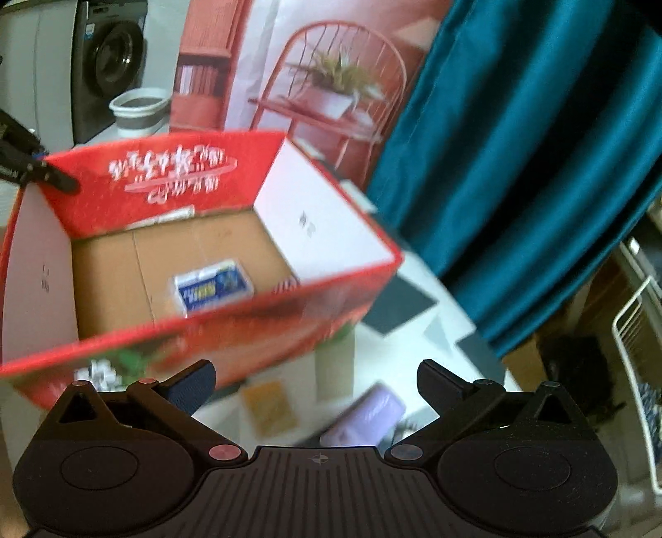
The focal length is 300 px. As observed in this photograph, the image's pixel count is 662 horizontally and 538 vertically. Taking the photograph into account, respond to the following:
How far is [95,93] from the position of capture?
1.134m

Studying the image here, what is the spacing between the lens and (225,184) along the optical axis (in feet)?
1.183

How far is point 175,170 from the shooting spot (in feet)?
1.005

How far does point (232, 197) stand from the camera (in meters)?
0.384

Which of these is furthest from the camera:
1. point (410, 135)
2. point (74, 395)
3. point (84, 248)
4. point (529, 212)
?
point (410, 135)

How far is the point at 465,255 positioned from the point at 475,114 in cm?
23.7

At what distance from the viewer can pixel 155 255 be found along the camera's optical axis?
327mm

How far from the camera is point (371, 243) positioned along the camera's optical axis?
27.5cm

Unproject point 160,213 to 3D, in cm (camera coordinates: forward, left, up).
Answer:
(33.6, 18.9, 9.2)

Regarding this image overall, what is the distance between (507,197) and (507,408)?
41.7cm

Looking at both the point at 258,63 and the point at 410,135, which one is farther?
the point at 258,63

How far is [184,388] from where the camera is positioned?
3.84 inches

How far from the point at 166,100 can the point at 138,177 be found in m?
1.605

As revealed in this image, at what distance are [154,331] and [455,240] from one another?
443 mm

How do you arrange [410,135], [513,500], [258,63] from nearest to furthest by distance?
[513,500] → [410,135] → [258,63]

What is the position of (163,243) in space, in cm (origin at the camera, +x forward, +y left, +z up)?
(34.0, 18.4, 5.5)

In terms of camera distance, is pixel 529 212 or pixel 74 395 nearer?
pixel 74 395

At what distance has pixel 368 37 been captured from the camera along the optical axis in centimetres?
70.2

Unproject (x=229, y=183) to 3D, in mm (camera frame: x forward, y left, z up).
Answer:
(364, 108, 133)

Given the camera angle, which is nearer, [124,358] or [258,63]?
[124,358]

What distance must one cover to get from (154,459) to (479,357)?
44.9cm

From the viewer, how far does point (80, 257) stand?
0.283 m

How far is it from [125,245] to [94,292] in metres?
0.076
